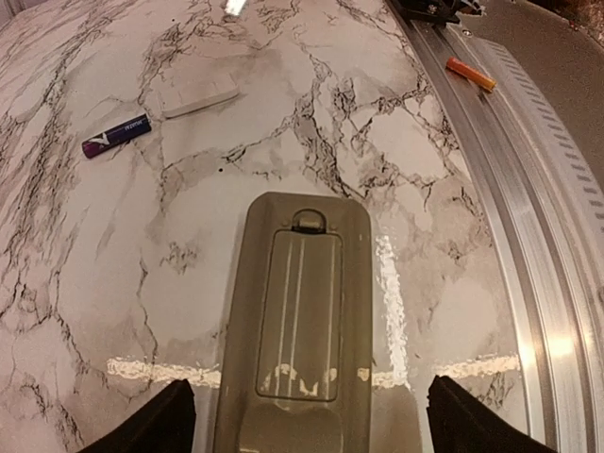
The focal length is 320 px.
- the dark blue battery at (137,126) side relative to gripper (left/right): left
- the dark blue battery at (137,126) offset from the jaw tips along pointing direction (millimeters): 106
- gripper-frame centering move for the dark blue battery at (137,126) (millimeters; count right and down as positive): [-99, -78]
